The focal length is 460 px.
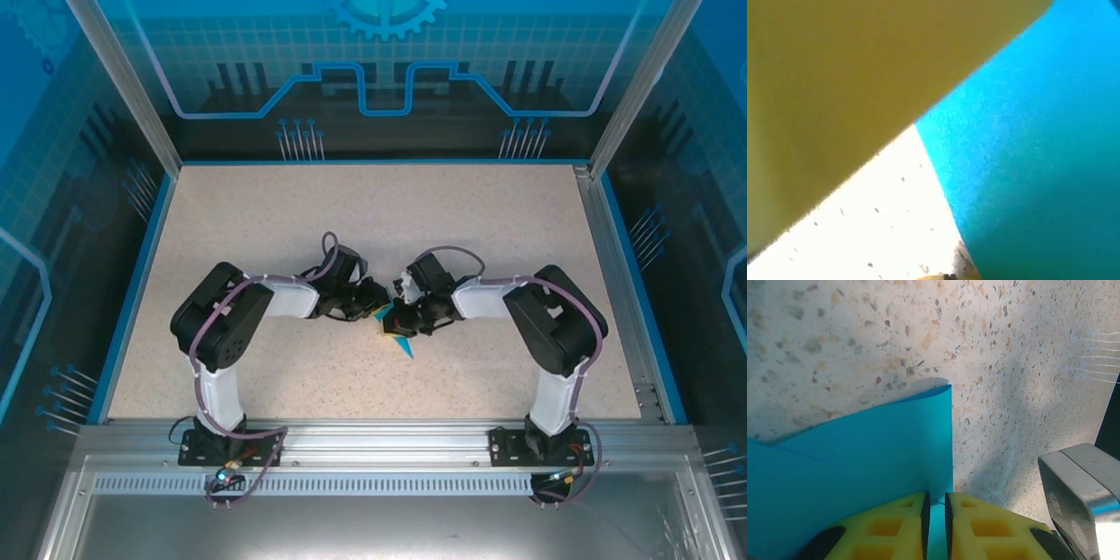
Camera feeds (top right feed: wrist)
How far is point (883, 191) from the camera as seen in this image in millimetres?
104

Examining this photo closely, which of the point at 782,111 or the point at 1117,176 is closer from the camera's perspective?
the point at 782,111

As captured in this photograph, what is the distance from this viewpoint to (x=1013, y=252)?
0.247ft

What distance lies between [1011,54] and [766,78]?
0.042 metres

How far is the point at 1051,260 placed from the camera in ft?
0.228

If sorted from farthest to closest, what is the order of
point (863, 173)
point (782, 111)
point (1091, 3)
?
point (863, 173) → point (1091, 3) → point (782, 111)

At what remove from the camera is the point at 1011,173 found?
6.9cm

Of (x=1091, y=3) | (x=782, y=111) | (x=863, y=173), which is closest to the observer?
(x=782, y=111)

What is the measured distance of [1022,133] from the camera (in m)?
0.065

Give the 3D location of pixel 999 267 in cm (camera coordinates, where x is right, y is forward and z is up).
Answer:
(1.2, 8.0, -2.2)

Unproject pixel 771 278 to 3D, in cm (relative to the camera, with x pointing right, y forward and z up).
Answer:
(-6.5, 18.6, -5.5)

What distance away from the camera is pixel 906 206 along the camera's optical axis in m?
0.099

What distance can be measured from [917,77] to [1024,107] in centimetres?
3.1

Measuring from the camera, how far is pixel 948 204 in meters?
0.083

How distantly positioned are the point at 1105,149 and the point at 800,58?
0.042 m

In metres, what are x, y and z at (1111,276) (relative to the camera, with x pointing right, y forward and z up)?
(0.025, 0.063, -0.019)

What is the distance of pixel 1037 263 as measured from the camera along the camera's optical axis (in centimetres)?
7.2

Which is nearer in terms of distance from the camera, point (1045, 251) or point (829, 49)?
point (829, 49)

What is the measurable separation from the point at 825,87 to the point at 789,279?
15.7 cm

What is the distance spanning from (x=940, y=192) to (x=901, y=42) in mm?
59

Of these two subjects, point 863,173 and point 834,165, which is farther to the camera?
point 863,173

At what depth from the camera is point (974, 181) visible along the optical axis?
2.97 inches
